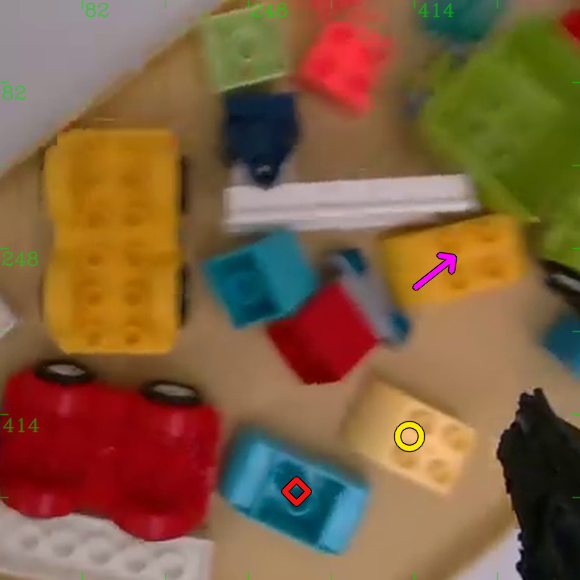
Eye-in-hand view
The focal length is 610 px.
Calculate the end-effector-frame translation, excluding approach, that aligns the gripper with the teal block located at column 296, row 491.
Right by 0.039 m, down by 0.148 m.
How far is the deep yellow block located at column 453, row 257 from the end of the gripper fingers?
0.205 m.
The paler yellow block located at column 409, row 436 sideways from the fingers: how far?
Right by 0.089 m.
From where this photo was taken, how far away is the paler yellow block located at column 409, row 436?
0.265 m.
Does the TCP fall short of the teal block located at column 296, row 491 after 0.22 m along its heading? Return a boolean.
False
